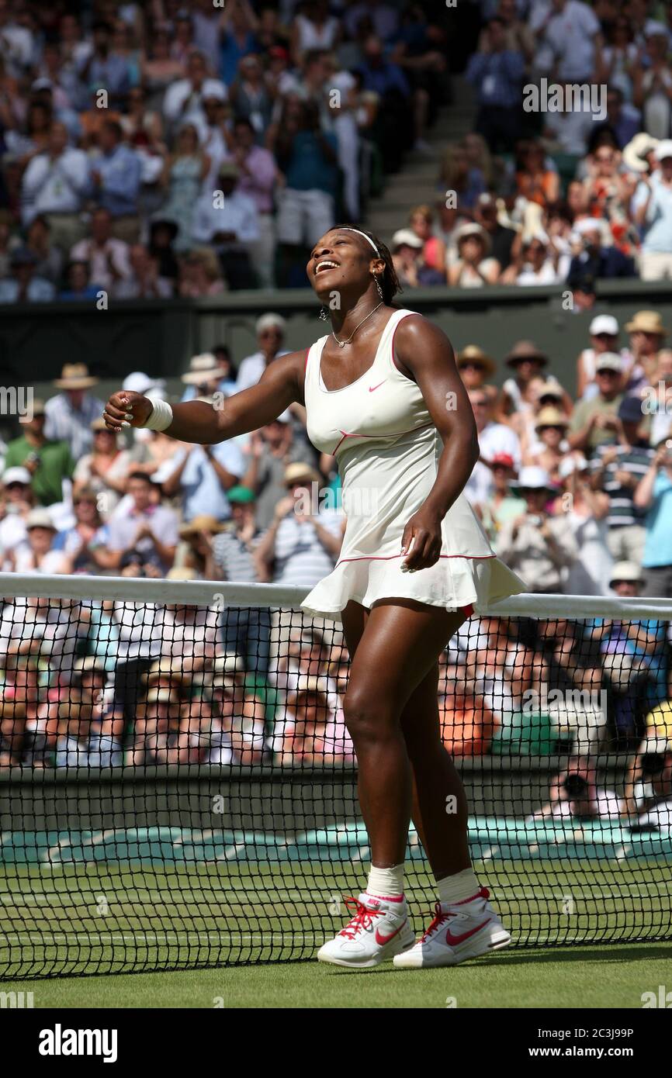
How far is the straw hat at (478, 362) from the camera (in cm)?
1241.4
